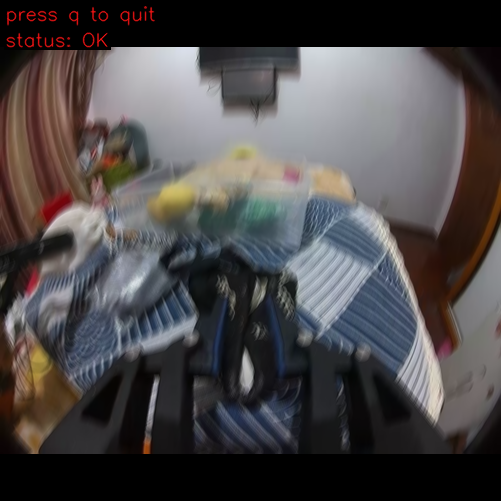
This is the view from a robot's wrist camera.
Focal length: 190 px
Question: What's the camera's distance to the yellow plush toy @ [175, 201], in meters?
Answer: ~0.203 m

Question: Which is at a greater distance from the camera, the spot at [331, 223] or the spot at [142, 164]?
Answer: the spot at [142, 164]

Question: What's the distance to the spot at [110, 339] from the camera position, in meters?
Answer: ~0.128 m

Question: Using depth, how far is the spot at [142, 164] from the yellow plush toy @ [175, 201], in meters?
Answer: ~1.681 m

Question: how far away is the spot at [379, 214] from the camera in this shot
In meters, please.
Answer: ~1.470 m

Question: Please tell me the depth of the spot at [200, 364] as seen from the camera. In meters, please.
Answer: ~0.064 m

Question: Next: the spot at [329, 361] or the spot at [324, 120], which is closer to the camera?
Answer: the spot at [329, 361]

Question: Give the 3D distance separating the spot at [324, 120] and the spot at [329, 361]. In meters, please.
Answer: ~1.578 m

